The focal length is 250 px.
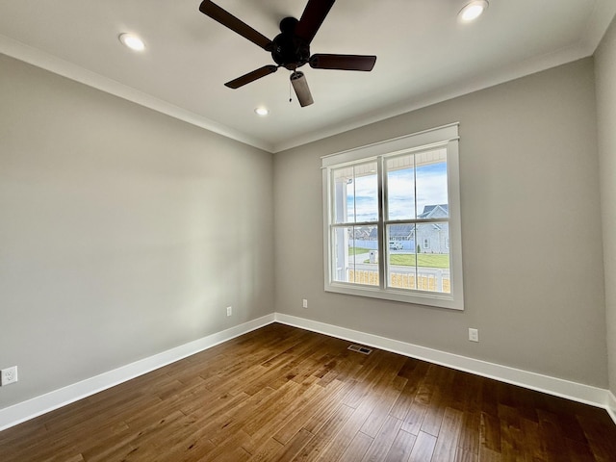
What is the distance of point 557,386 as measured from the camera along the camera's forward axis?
2053 mm

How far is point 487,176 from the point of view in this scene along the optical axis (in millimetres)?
2381

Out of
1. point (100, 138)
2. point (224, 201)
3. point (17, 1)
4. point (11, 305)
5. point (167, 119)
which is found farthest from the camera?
point (224, 201)

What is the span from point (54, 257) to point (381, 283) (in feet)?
10.4

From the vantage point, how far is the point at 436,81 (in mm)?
2449

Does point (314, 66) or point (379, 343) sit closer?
point (314, 66)

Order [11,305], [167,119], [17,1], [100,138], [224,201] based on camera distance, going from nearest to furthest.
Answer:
[17,1] < [11,305] < [100,138] < [167,119] < [224,201]

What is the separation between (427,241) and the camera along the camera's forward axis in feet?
9.11

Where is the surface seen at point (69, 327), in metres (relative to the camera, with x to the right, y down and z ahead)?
(-2.02, 0.82, 2.10)

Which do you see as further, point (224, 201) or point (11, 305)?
point (224, 201)

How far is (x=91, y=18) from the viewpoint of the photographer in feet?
5.51

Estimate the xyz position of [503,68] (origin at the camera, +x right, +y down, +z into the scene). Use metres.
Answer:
(1.78, -1.47, 2.25)

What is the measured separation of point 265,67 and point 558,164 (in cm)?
250

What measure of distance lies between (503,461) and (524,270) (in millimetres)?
1465

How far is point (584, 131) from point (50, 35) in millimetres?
4155

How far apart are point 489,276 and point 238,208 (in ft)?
10.1

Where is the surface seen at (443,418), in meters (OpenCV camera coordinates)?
(1.01, 1.39, 1.84)

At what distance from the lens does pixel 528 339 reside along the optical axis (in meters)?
2.17

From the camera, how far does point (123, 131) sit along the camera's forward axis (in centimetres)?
246

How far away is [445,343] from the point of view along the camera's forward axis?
2.58 meters

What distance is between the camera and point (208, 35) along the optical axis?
1.83 meters

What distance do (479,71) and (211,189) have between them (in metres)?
3.14

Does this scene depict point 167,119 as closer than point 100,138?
No
